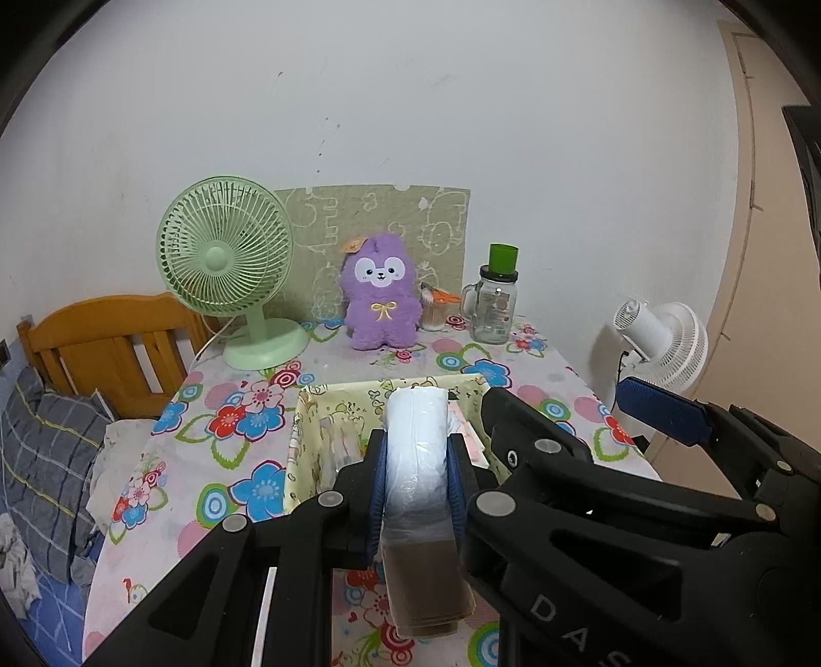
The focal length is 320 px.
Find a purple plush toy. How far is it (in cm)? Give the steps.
Pixel: (377, 276)
Opposite edges: (347, 296), (413, 288)
Size in the image = sqrt((413 - 347)^2 + (296 - 288)^2) = 66 px
Physical size: about 12.1 cm
Distance = focal length * physical size / size in the image = 320 * 12.1 / 66 = 58.7 cm
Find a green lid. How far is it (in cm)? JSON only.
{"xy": [503, 255], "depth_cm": 51.7}
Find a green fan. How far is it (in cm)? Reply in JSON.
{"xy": [223, 237], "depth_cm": 34.0}
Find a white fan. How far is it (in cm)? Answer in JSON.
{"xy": [668, 339], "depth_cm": 61.0}
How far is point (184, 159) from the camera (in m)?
0.419
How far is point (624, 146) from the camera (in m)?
0.525
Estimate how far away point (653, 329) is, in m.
0.609
